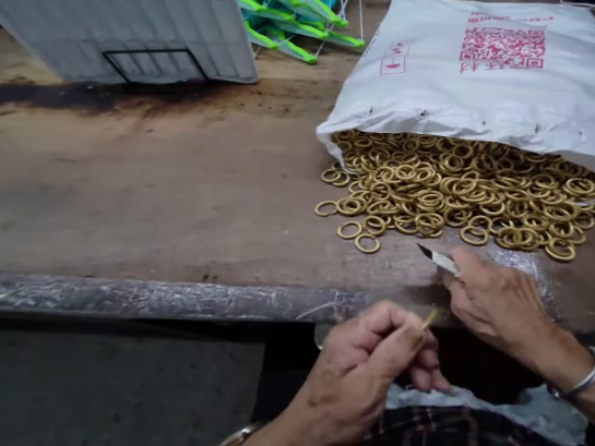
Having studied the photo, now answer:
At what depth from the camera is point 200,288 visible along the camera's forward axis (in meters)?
0.409

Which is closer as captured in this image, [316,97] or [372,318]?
[372,318]

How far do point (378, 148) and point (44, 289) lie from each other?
43.2 centimetres

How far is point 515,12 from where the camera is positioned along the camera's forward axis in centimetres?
63.3

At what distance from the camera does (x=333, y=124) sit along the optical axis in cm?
39.1

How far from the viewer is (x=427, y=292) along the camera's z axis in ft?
1.171

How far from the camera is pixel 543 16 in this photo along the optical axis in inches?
23.64

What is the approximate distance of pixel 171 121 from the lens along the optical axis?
593 mm

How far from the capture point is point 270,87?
0.614 m

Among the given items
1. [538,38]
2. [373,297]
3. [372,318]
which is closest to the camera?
[372,318]

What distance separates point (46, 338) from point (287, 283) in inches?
43.15

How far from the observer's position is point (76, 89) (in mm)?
699

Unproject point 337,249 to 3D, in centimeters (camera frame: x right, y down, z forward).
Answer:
(4.8, 3.9, 39.8)

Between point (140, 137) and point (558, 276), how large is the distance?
2.087ft

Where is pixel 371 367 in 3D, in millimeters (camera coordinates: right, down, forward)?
(46, 112, 222)

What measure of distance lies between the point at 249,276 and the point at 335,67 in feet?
1.807

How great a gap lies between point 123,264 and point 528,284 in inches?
16.68

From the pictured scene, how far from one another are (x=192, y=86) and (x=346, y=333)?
0.649 meters

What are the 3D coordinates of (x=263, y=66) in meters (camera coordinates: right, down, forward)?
(-0.073, -0.430, 0.665)

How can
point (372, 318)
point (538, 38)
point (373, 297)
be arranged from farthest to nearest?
point (538, 38) → point (373, 297) → point (372, 318)

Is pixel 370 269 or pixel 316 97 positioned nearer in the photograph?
pixel 370 269

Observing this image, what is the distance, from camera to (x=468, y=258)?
29.4 cm

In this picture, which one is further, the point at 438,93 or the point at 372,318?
the point at 438,93
